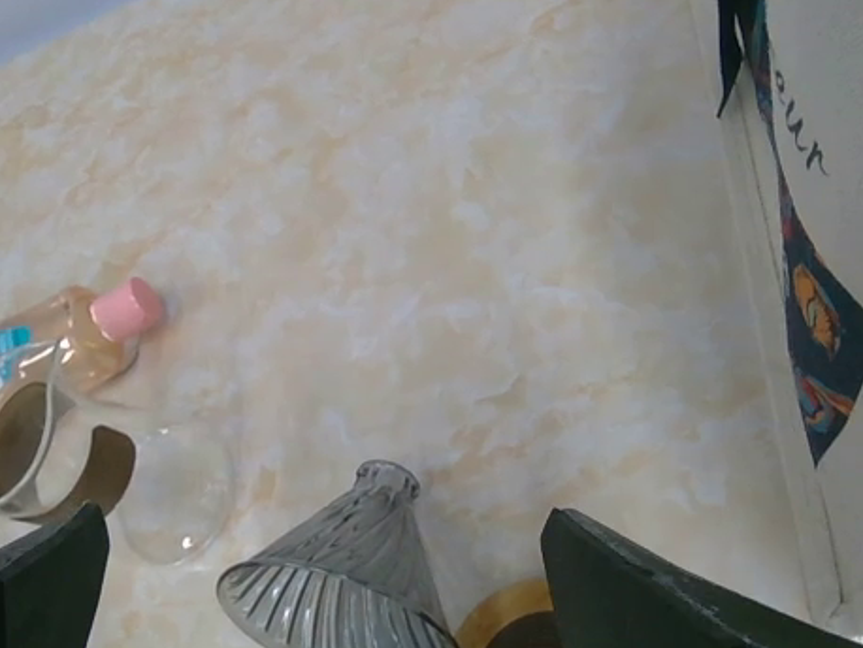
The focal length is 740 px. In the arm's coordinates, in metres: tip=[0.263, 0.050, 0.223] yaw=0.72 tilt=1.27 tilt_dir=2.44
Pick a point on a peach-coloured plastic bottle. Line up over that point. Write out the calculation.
Peach-coloured plastic bottle: at (102, 330)
Going straight down, the gripper lands at: (526, 620)
Error right in the image ≈ -0.233 m
Error up in the image ≈ 0.177 m
Image right, in the arm's axes = (cos(yaw), sin(yaw)) = (cos(0.72), sin(0.72)) = (0.752, 0.659)
Image up, in the arm's axes = (-sin(yaw), cos(yaw)) = (-0.659, 0.752)
Move = error right × image right + error up × image up = -0.233 × (0.752, 0.659) + 0.177 × (-0.659, 0.752) = (-0.292, -0.020) m
New position = tip + move = (0.263, 0.050) + (-0.292, -0.020) = (-0.029, 0.030) m
Length of the move = √((-0.292)² + (-0.020)²) = 0.293 m
Already lined up (within 0.02 m)? 0.293 ≥ 0.02, so no
